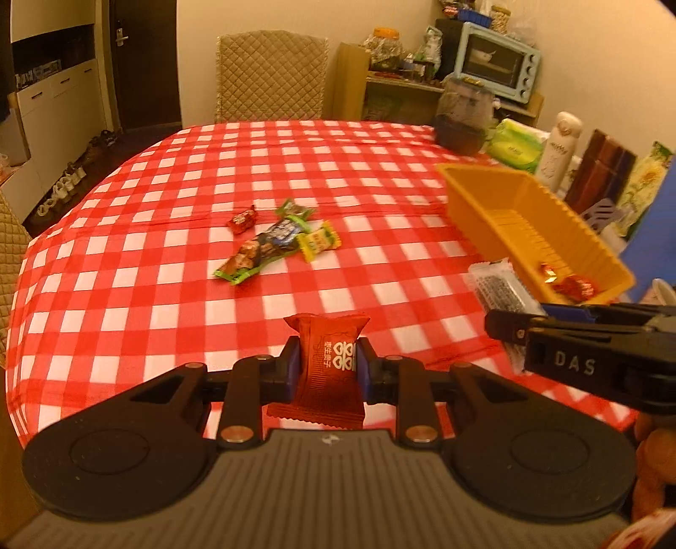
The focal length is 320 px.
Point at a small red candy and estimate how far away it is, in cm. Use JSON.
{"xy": [243, 221], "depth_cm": 34.6}
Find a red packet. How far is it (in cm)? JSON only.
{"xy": [327, 395], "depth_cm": 12.9}
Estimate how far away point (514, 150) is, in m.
0.61
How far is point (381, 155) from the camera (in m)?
0.54
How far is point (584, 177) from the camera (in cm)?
44.1
